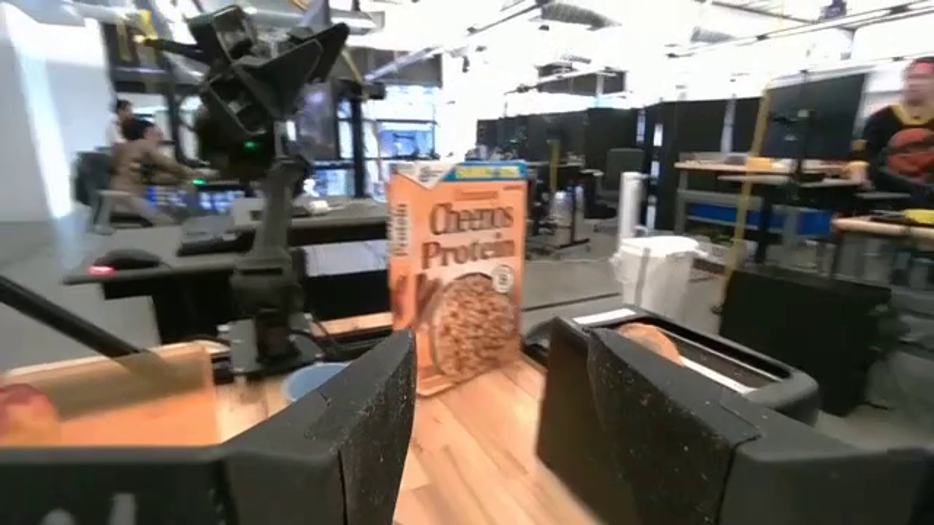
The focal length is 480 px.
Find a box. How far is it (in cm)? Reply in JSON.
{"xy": [456, 201], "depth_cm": 60.3}
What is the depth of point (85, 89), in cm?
444.5
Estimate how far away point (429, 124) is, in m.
4.969
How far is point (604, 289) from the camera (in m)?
3.640
